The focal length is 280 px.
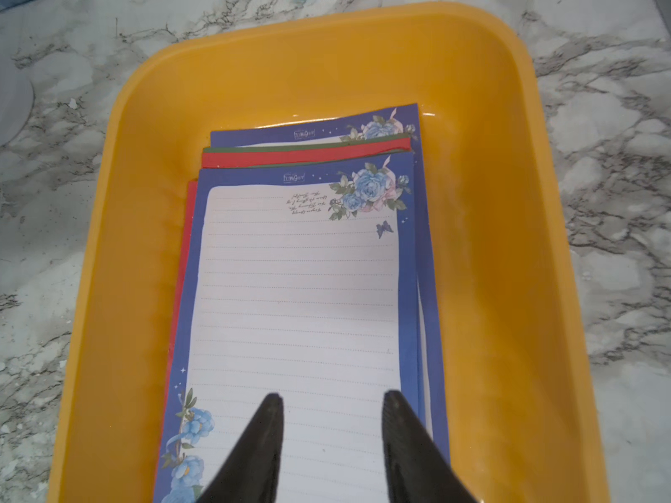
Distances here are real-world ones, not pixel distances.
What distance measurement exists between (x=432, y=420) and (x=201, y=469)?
0.15 metres

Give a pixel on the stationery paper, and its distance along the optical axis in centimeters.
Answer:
(295, 282), 19.8 centimeters

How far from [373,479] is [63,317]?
0.884 feet

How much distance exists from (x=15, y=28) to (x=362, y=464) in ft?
1.75

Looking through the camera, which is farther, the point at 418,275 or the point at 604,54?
the point at 604,54

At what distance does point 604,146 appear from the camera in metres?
0.20

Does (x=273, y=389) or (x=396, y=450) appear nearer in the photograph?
(x=396, y=450)

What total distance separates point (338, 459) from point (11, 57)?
0.49 meters

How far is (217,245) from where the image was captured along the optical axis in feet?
0.68

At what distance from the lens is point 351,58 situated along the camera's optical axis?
177 millimetres

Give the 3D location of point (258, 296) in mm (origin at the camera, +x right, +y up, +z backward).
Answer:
(-55, -29, -199)

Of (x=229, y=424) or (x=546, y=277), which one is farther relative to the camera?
(x=229, y=424)

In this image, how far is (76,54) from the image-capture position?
0.28 meters

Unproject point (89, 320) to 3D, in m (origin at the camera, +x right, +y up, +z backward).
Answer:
(-0.136, -0.036, -0.151)

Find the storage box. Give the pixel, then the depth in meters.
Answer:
(487, 261), 0.183 meters

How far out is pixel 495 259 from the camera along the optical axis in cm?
17.7

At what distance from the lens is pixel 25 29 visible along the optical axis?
0.981 feet

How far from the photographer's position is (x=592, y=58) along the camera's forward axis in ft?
0.71

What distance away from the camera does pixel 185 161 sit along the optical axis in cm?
21.7
